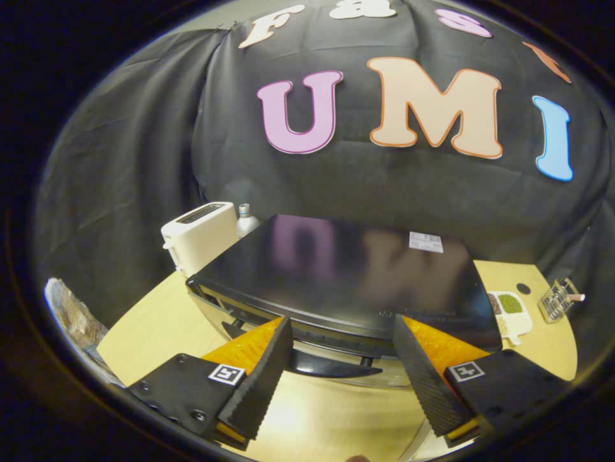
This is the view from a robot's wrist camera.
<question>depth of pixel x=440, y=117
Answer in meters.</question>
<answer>0.346 m</answer>
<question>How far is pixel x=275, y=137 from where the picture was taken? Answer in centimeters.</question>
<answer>57.1 cm</answer>
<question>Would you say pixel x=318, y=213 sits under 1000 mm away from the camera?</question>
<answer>yes</answer>
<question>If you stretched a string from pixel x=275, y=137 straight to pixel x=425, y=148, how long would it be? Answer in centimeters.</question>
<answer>41.7 cm</answer>
